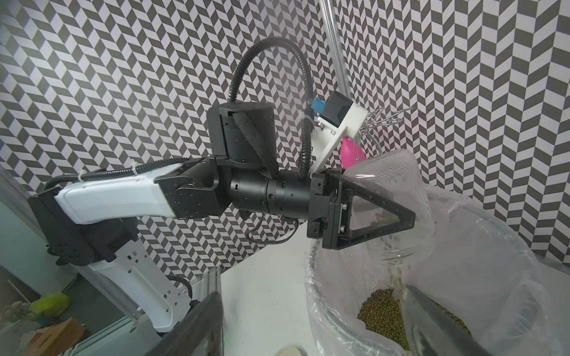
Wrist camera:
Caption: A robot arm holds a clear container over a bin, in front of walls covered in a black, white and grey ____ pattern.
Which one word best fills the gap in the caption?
Geometric

The surface at (450,63) closer than 62 centimetres to the lens? Return a boolean.
True

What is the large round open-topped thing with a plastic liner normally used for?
Holding rubbish or loose materials

For this image, is the camera closer to the bin at pixel (339,335) or not, when compared with the surface at (351,77)? Return a boolean.
True

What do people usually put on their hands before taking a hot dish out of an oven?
Oven gloves

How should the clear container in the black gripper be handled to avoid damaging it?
Grip it gently but firmly so it doesn't slip or get crushed.

